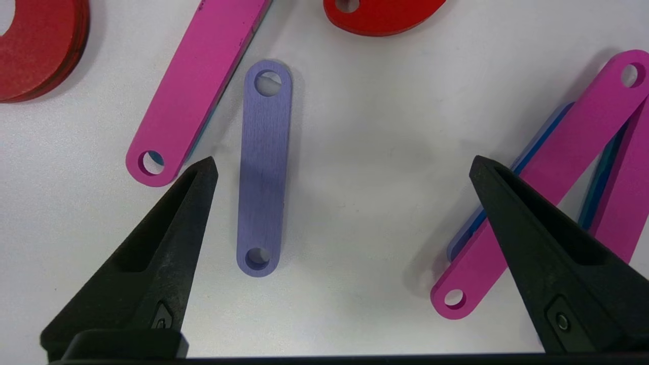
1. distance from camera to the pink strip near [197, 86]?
About 0.120 m.
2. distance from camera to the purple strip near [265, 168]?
About 0.130 m.
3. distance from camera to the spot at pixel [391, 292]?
About 0.150 m.
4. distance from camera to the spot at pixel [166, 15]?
About 0.125 m.
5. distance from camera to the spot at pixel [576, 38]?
About 0.135 m.
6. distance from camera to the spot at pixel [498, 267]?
About 0.138 m.
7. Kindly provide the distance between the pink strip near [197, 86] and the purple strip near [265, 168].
About 0.039 m.
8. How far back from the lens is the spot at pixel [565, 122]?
About 0.129 m.
